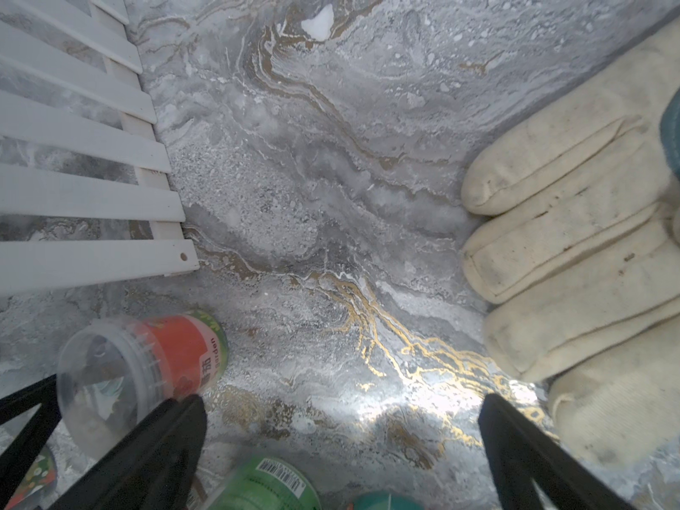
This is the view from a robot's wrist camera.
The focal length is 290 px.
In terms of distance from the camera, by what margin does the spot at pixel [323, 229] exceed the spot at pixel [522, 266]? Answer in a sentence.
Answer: Relative to the camera, the spot at pixel [323, 229] is deeper than the spot at pixel [522, 266] by 0.047 meters.
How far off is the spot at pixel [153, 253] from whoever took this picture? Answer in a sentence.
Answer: Relative to the camera, the spot at pixel [153, 253] sits at a depth of 0.182 meters.
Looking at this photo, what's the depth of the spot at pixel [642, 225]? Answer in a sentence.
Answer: The picture puts the spot at pixel [642, 225] at a depth of 0.120 meters.
